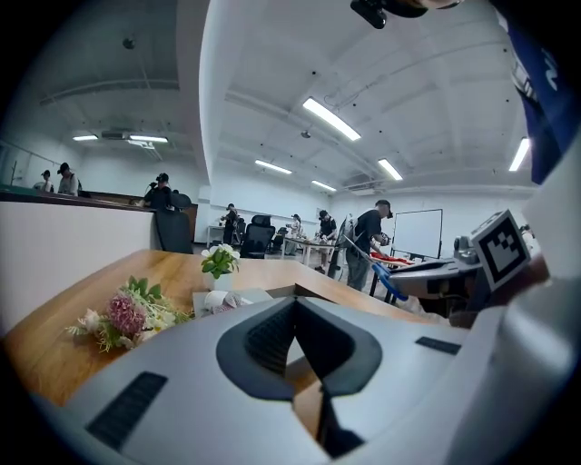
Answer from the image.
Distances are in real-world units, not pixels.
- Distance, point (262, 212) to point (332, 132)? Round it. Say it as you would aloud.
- Eleven feet.
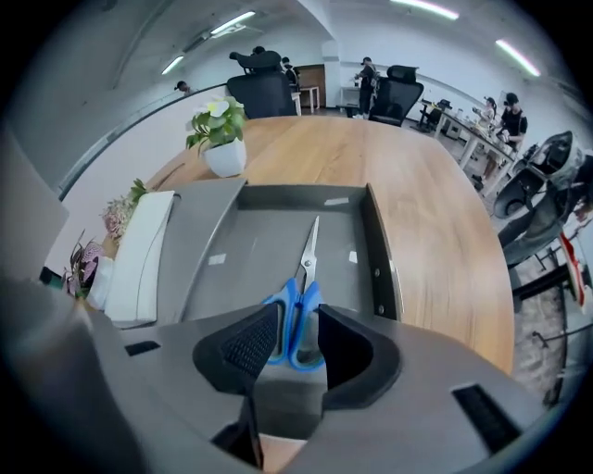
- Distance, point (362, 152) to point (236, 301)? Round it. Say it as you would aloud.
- One foot.
